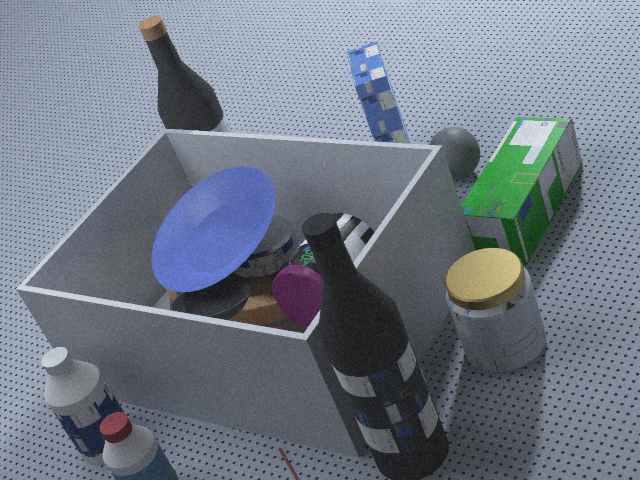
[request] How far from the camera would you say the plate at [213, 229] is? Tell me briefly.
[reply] I'd estimate 4.7 feet.
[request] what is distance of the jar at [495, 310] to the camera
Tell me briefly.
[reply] About 4.0 feet.
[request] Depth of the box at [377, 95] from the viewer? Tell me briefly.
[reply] Its depth is about 4.9 feet.
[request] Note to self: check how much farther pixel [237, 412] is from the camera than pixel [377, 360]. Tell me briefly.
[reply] Pixel [237, 412] is 0.7 feet farther back.
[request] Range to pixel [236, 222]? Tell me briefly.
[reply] The depth is 4.7 feet.
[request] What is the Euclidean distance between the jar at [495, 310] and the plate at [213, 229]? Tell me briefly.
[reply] 1.2 feet or so.
